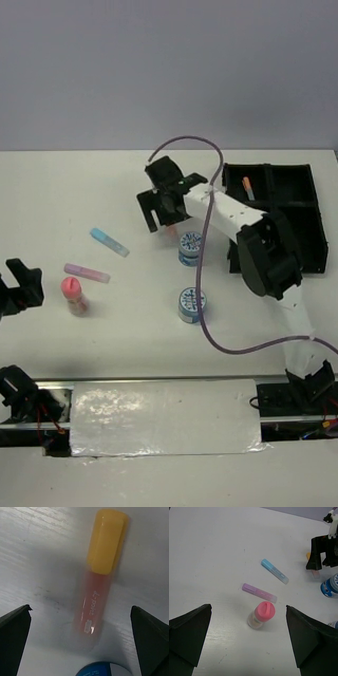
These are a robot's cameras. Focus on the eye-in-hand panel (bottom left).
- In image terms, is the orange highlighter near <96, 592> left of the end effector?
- No
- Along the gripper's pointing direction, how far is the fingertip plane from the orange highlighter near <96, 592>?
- 17 millimeters
